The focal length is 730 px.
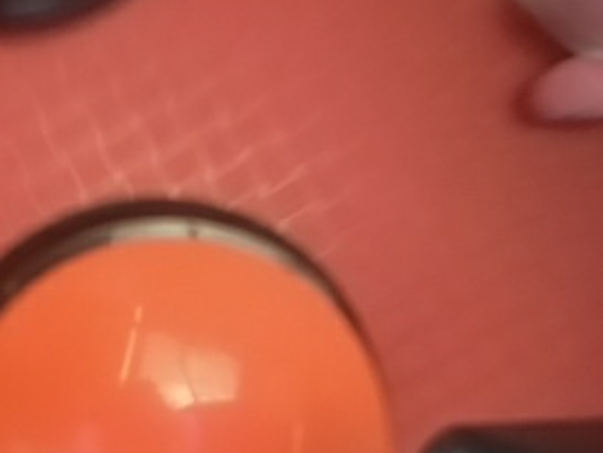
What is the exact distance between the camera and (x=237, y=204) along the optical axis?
151mm

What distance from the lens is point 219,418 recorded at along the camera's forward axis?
0.112m

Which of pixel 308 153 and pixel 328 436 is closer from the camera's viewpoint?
pixel 328 436

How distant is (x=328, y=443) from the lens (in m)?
0.119

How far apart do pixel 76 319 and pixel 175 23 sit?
0.232 feet

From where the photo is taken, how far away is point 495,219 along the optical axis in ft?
0.553

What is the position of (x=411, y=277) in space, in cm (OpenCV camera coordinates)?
(2.3, 1.1, 16.1)

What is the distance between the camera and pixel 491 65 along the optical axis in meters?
0.172

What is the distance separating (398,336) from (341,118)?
4.7cm

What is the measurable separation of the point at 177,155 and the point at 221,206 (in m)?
0.014

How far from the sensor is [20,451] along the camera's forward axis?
10.3cm

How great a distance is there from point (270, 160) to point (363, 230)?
0.025 m

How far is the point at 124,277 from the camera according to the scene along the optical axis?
0.112m

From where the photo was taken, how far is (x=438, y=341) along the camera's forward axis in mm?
162

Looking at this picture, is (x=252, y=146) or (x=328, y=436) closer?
(x=328, y=436)

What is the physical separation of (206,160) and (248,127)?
0.011 m

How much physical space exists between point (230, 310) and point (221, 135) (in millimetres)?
48

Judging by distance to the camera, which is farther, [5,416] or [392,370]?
[392,370]

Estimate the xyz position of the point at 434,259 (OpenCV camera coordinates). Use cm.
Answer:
(2.8, 0.7, 16.3)

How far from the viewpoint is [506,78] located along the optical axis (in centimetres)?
17.2

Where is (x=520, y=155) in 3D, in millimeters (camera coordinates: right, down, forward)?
(47, -15, 172)
